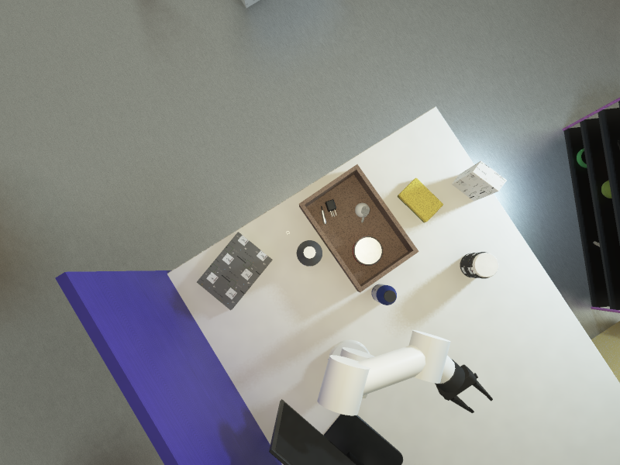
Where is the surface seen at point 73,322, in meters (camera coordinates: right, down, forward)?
(-1.080, 0.412, 2.144)

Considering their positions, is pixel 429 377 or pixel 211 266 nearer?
pixel 429 377

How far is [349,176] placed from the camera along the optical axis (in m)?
1.37

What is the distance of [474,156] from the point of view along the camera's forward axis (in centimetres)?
220.7

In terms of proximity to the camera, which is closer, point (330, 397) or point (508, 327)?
point (330, 397)

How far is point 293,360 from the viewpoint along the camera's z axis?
1357mm

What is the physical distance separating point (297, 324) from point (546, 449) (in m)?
0.79

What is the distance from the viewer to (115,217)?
2.18 metres

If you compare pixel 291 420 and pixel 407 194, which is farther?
pixel 407 194

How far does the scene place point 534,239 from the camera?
7.144ft

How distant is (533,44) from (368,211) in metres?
1.54

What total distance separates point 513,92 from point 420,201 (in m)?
1.22

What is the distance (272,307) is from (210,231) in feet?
2.98

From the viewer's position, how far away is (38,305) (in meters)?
2.15

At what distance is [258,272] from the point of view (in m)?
1.35

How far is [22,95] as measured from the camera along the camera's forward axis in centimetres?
222.5

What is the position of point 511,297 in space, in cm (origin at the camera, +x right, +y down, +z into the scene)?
(58.9, 18.9, 137.2)
